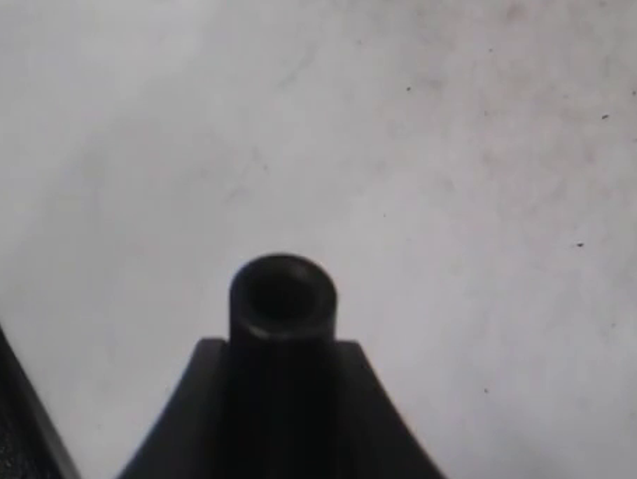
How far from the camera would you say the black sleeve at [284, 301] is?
10.5 cm.
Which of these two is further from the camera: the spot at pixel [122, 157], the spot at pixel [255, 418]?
The spot at pixel [122, 157].
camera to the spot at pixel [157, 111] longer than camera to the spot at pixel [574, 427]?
Yes.
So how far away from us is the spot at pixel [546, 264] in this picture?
23.3 cm.
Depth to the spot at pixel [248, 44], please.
25.9 cm.
